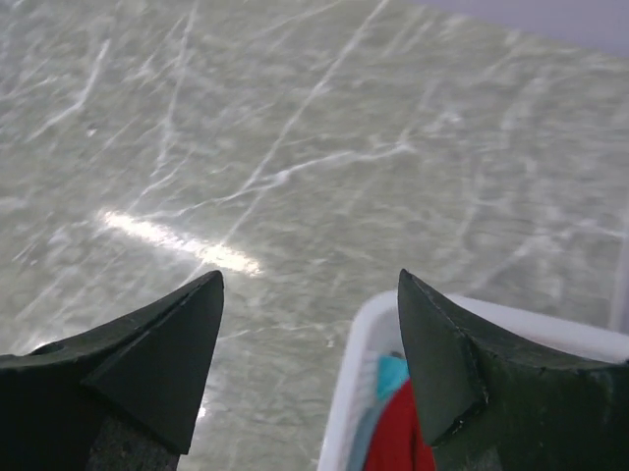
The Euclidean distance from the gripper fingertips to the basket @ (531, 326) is 21 centimeters.
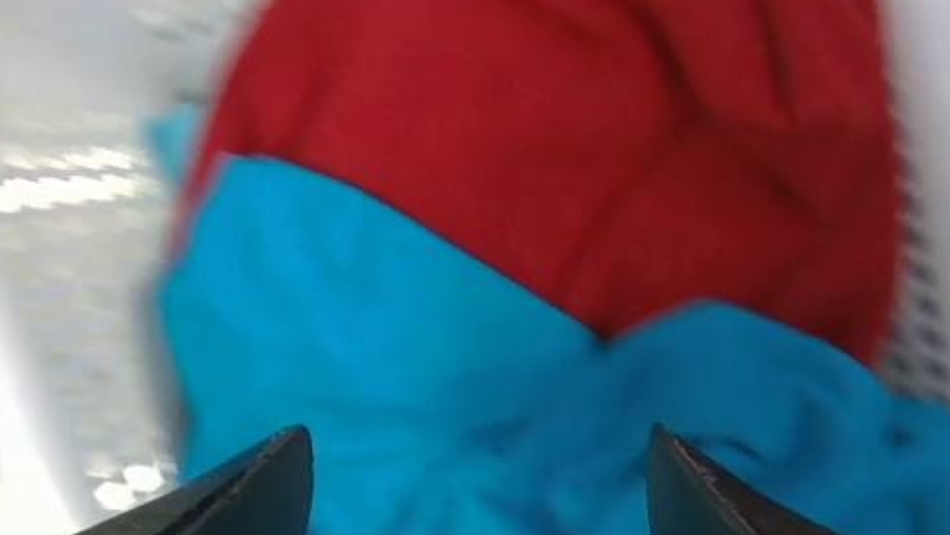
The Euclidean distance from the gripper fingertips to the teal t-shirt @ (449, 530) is 8 centimeters.
